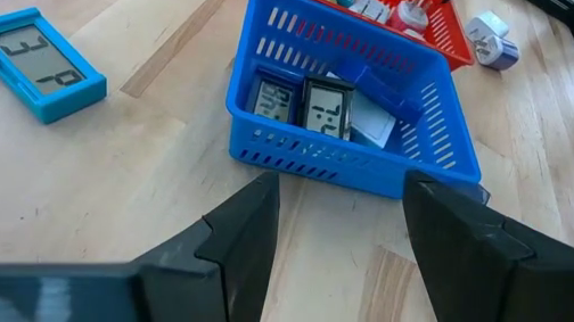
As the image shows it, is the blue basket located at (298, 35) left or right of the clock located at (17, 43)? right
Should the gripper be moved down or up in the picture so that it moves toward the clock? up
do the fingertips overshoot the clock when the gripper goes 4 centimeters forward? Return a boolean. false
